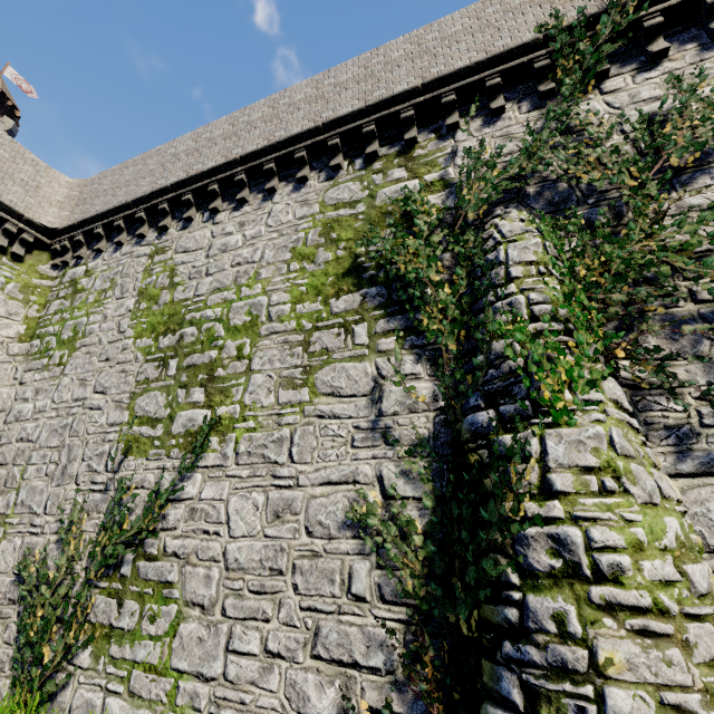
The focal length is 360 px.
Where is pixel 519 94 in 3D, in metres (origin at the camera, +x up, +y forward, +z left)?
(6.00, 8.15, -3.70)

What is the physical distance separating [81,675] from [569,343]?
33.7 ft

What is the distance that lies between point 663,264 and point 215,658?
9.32m

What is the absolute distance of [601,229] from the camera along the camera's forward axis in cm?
580

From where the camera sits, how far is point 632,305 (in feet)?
18.4

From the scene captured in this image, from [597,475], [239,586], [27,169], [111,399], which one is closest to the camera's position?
[597,475]

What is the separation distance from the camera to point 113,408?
29.9 feet

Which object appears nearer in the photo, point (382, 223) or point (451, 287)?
point (451, 287)

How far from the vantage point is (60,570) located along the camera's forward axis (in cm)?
774

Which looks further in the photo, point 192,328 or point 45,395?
point 45,395

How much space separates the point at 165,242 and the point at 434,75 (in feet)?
29.2

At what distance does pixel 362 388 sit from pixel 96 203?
1290cm

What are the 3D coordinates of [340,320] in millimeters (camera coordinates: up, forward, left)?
(767, 7555, 342)

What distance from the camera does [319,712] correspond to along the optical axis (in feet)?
16.6

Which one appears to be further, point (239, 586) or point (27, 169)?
point (27, 169)

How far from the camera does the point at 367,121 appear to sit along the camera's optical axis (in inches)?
359

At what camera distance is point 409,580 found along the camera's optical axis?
5164 millimetres

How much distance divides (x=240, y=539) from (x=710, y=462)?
23.6ft

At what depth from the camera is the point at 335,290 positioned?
26.0 ft

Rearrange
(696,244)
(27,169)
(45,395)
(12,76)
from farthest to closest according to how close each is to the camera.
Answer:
(12,76)
(27,169)
(45,395)
(696,244)

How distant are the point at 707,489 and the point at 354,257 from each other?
6.96m

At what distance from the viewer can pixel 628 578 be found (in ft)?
12.0

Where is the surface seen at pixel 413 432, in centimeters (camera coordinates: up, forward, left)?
(-129, 610, -96)
